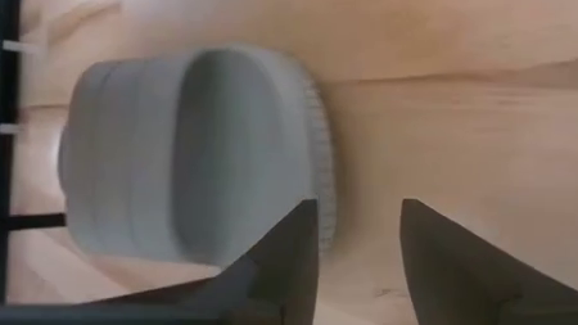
1. Report the depth value at point (393, 278). (Unit: m) A rough figure will do.
0.15 meters
2. how far away is point (428, 270) from point (546, 166)
(Unit: m) A rough figure will do.
0.06 meters
3. Need depth of point (276, 76) from the camera. (Unit: m) A rough figure will do.
0.16 meters
4. In this image, which is closer: point (193, 183) or point (428, 270)?
point (428, 270)
5. Give the depth of point (183, 253) relative to the camera. (Unit: m) A rough figure will do.
0.18 meters
6. What's the range from the camera to point (546, 166)? (Unit: m) A rough figure will do.
0.11 meters
7. I'm checking: point (104, 280) further than 0.9 meters from the camera? Yes or no?
no
